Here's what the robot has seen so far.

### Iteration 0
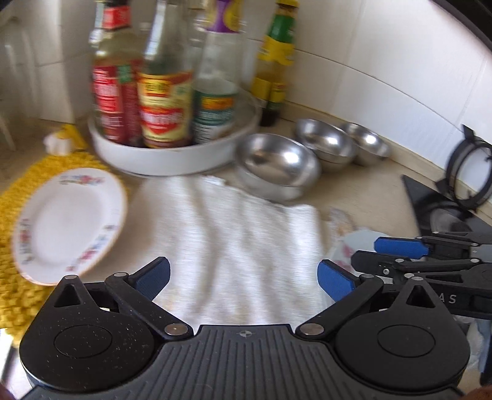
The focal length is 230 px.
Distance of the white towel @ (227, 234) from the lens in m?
0.263

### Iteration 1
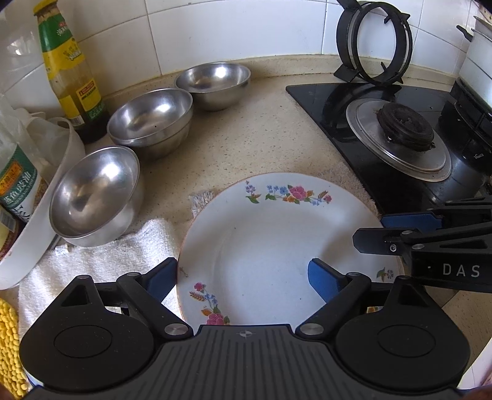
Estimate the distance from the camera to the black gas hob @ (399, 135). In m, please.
0.260

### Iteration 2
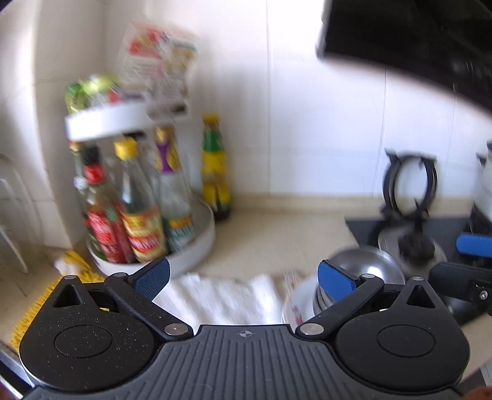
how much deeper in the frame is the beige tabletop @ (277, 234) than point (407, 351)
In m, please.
0.471
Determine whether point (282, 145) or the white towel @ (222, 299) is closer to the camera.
white towel @ (222, 299)
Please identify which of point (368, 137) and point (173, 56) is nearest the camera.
point (173, 56)
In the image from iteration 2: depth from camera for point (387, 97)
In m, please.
0.479
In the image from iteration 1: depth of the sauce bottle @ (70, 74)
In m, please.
0.208
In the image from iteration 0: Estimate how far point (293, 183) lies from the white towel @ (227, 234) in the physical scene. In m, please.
0.115
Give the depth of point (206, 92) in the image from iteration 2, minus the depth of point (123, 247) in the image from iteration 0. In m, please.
0.278
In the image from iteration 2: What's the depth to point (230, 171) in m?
0.593
